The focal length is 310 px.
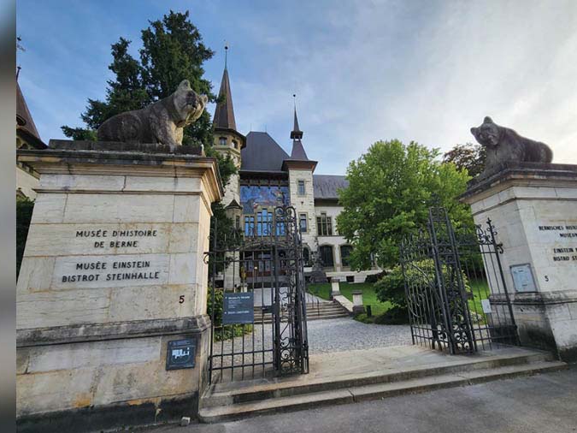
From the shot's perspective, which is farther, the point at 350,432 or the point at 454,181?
the point at 454,181

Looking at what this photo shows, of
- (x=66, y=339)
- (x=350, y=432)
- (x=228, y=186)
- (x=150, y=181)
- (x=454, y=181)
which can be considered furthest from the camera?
(x=228, y=186)

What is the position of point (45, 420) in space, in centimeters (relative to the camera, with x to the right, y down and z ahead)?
(-288, 243, 394)

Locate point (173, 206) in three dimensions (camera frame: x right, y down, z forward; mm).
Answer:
(-1733, -154, 4904)

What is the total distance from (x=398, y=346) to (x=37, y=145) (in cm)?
2379

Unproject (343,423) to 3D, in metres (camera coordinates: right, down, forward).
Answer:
(0.65, 2.41, 3.60)

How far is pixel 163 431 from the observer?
388cm

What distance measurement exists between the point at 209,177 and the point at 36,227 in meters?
2.45

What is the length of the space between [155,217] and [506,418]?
5233 mm

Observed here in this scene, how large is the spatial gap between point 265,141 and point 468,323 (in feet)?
116

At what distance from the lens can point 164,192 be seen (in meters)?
4.93

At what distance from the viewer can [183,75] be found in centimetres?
1289

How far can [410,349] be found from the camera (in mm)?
6378

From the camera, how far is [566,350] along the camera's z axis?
16.3 feet

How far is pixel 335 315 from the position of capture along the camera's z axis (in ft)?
50.5

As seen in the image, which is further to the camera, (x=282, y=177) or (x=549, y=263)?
(x=282, y=177)

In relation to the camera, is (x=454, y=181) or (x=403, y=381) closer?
(x=403, y=381)

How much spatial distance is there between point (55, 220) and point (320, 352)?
5972mm

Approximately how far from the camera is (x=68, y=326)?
4.26 m

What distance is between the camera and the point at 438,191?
18.8 metres

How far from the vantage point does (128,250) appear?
4647mm

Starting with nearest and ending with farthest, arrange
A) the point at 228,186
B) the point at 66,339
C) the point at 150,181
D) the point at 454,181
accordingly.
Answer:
the point at 66,339 < the point at 150,181 < the point at 454,181 < the point at 228,186

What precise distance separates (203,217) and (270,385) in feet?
9.21
